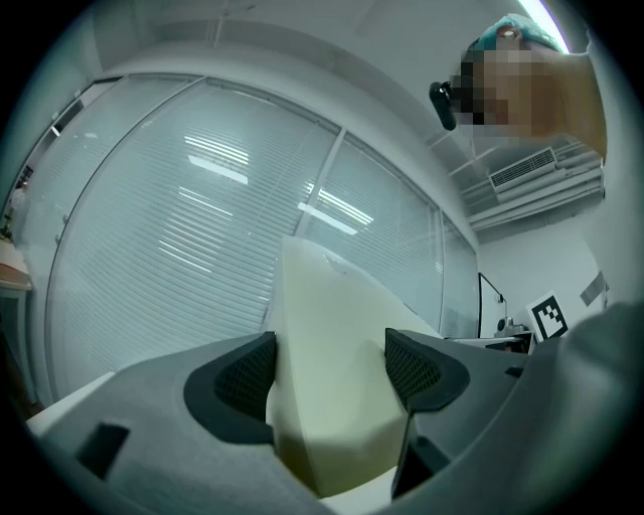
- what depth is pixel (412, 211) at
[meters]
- 0.965 meters
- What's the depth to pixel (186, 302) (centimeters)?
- 37.6 centimeters
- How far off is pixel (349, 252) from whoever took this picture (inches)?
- 26.3 inches
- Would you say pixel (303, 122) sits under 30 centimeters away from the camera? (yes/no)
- no
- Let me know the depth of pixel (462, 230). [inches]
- 53.0 inches
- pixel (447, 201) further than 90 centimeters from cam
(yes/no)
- yes
